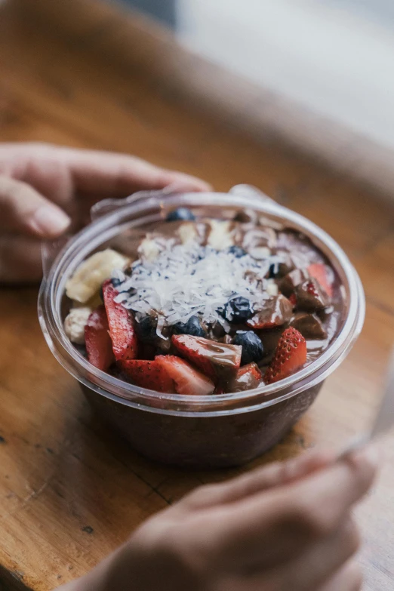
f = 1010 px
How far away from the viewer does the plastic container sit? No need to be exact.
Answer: 0.44 m
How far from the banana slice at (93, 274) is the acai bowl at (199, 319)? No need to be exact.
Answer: 0.07 m
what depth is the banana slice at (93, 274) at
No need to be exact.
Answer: 0.50 m
